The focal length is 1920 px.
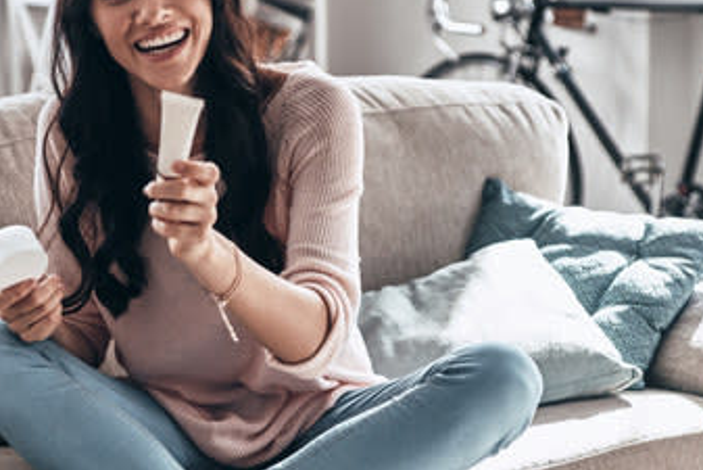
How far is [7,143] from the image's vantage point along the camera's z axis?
243 cm

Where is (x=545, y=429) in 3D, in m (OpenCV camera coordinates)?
(0.23, 0.23, 2.32)

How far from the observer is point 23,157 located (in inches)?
95.7

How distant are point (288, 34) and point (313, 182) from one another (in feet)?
8.79

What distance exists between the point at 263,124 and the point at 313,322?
0.28 meters

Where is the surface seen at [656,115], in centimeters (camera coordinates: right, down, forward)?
(74, -29, 478)

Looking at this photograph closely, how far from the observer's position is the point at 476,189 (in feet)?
9.12

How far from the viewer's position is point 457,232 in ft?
9.01

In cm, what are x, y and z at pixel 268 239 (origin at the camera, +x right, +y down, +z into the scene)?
(-10, 0, 219)

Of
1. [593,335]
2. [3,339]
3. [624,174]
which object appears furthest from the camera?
[624,174]

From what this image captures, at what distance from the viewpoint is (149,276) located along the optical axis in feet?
7.23

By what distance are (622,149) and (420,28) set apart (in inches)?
30.9

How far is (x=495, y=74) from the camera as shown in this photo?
16.3 ft

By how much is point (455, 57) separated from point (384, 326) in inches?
102

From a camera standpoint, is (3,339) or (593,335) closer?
(3,339)

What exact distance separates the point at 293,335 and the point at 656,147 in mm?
2875

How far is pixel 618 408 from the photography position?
240cm

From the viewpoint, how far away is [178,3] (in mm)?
2160

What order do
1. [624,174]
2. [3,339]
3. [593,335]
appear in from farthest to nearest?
[624,174], [593,335], [3,339]

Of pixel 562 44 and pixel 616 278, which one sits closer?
pixel 616 278

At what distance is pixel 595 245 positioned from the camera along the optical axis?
8.82 ft

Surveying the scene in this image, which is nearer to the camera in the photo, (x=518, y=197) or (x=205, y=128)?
(x=205, y=128)

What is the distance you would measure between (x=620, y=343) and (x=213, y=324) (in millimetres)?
616
